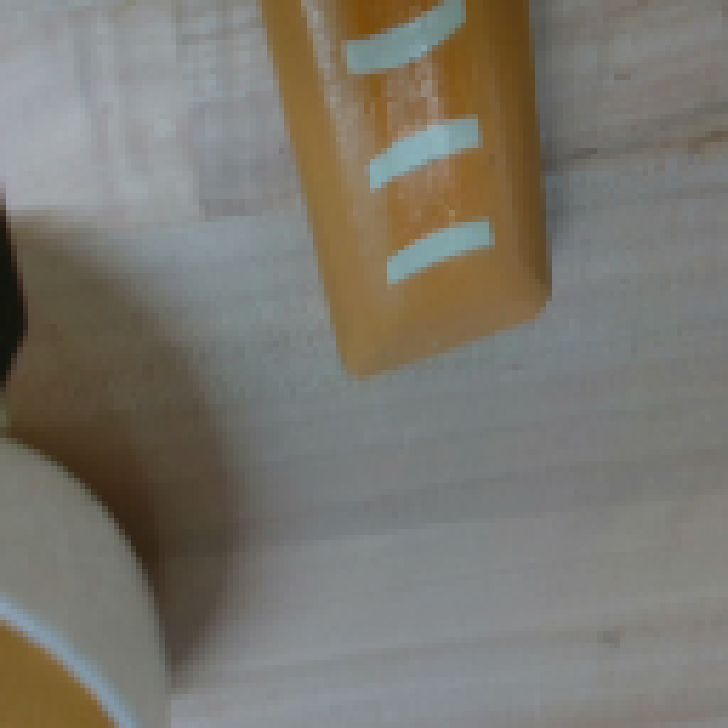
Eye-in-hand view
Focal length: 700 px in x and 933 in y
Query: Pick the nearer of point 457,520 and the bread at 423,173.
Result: the bread at 423,173
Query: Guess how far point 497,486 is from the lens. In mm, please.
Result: 181mm
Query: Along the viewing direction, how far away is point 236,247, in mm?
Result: 155mm
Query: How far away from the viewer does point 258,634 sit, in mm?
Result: 201mm
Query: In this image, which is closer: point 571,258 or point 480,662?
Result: point 571,258
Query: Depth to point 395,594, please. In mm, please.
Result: 196mm
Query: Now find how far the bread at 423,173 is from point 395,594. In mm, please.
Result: 102mm
